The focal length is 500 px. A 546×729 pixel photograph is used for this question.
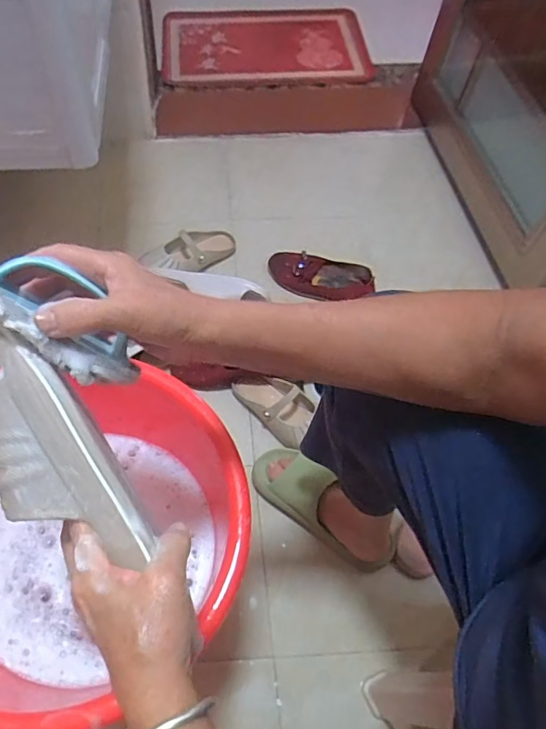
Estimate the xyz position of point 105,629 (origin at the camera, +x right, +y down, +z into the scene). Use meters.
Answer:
(-0.093, 0.147, 0.252)

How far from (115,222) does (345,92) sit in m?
0.800

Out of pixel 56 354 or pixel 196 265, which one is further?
pixel 196 265

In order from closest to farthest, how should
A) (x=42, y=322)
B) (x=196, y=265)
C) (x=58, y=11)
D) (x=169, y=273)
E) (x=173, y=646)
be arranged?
(x=173, y=646) < (x=42, y=322) < (x=58, y=11) < (x=169, y=273) < (x=196, y=265)

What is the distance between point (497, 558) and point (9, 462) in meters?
0.369

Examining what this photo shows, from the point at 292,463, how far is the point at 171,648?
565 mm

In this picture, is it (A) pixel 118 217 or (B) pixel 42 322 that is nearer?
(B) pixel 42 322

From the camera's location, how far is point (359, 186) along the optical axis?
1303 mm

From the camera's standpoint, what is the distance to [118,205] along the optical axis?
3.665 ft

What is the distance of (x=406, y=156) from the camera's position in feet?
4.466

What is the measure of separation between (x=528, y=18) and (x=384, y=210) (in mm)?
454

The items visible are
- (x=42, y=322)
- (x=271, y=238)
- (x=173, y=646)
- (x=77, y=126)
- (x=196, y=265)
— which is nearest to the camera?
(x=173, y=646)

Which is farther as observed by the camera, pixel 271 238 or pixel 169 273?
pixel 271 238

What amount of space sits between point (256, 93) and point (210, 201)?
47.8 cm

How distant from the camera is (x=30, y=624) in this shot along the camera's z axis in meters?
0.499

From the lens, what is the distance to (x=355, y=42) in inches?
64.02

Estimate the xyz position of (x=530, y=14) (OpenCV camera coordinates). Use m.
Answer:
(0.524, -0.722, 1.201)

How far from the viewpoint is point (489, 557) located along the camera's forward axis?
0.406m

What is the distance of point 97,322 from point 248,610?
23.02 inches

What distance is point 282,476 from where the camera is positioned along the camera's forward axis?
0.786 meters

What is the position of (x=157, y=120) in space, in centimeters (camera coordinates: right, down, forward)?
(-32.3, -64.6, 139.0)

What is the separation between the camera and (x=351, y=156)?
4.380 ft

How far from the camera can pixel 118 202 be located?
44.10 inches
